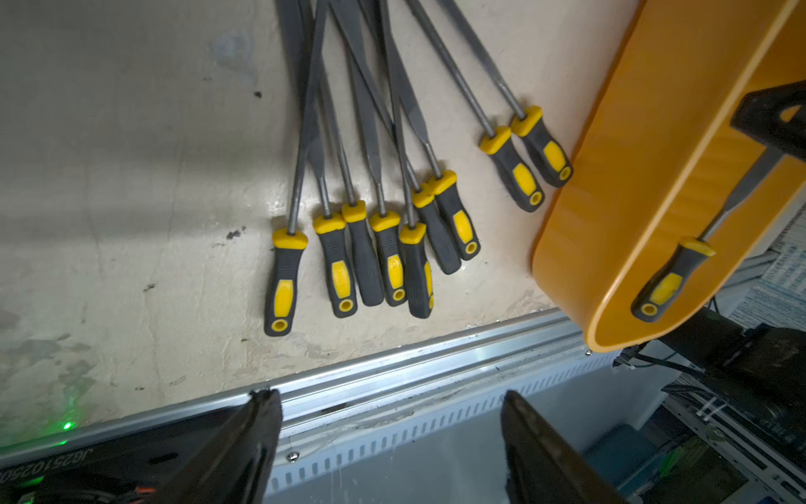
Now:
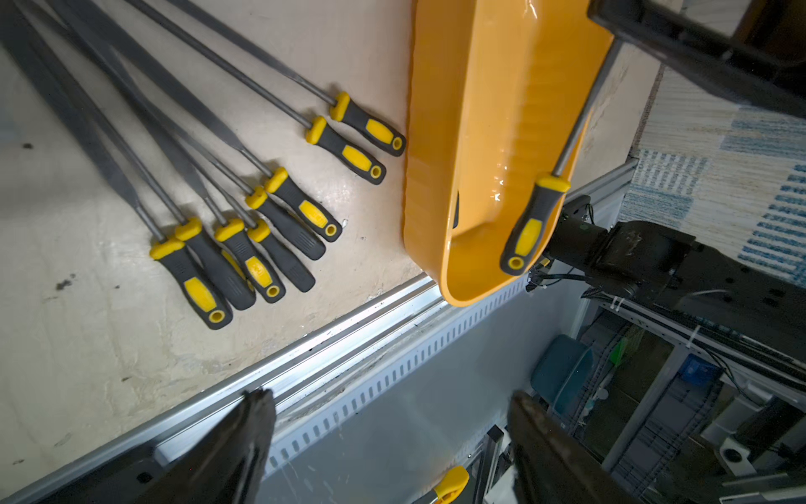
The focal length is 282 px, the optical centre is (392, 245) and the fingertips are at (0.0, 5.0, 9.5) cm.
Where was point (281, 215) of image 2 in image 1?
[437, 220]
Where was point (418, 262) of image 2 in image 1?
[551, 295]
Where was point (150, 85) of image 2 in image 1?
[374, 58]
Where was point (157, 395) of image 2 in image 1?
[261, 364]
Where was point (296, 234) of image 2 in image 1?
[442, 243]
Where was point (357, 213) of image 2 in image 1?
[491, 235]
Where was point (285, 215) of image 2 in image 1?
[441, 220]
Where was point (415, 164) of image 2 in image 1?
[578, 197]
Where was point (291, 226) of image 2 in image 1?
[442, 233]
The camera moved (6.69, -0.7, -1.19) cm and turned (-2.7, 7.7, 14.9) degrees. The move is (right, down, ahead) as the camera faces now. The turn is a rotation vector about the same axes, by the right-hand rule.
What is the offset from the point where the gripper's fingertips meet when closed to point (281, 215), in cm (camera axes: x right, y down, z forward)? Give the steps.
Same point in image 1: (437, 220)
Lens distortion: small
Corrected for the turn = (437, 220) rotated by (2.7, -7.7, -14.9) degrees = (390, 201)
Disparity in x = 390 - 281 = 109 px
Pixels from centre = 390 - 392 = -2 px
Depth = (focal length × move right - pixels from centre × move ahead) / disparity = (282 × 6.69 - (-2) × (-1.19)) / 109 = (1886.58 - 2.38) / 109 = 1884.2 / 109 = 17.3 cm
Right of the camera = (x - centre x) × depth / focal length = (281 - 392) × 17.3 / 282 = -6.8 cm
Down from the camera = (y - centre y) × depth / focal length = (215 - 245) × 17.3 / 282 = -1.8 cm
From the fingertips = (right, down, depth) - fingertips = (-6.8, -1.8, 17.3) - (0.0, 5.0, 9.5) = (-6.8, -6.8, 7.8) cm
Between the fingers? no
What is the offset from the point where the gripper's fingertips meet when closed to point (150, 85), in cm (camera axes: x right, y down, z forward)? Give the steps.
Same point in image 1: (374, 58)
Lens distortion: small
Corrected for the turn = (374, 58) rotated by (2.7, -7.7, -14.9) degrees = (282, 49)
Disparity in x = 282 - 150 = 132 px
Pixels from centre = 282 - 392 = -110 px
Depth = (focal length × move right - pixels from centre × move ahead) / disparity = (282 × 6.69 - (-110) × (-1.19)) / 132 = (1886.58 - 130.9) / 132 = 1755.68 / 132 = 13.3 cm
Right of the camera ≈ -11.4 cm
Down from the camera ≈ -7.1 cm
From the fingertips = (right, down, depth) - fingertips = (-11.4, -7.1, 13.3) - (0.0, 5.0, 9.5) = (-11.4, -12.1, 3.8) cm
Between the fingers? no
